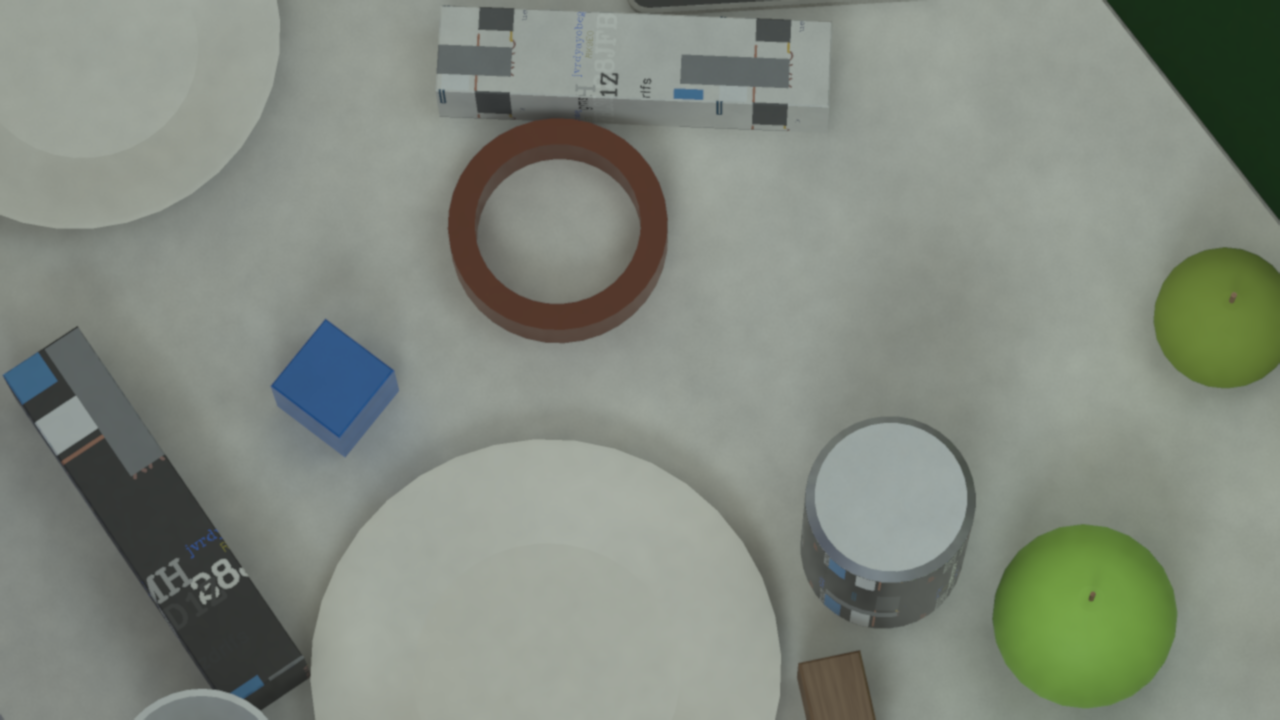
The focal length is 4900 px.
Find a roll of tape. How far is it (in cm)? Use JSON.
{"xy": [525, 153], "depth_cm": 225.8}
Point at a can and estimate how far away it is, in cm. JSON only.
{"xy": [886, 521], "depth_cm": 212.0}
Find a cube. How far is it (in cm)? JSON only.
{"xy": [335, 387], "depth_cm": 221.0}
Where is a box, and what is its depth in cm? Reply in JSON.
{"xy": [634, 68], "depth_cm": 224.5}
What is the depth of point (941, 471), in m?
2.125
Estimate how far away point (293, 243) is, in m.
2.269
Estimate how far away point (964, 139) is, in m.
2.278
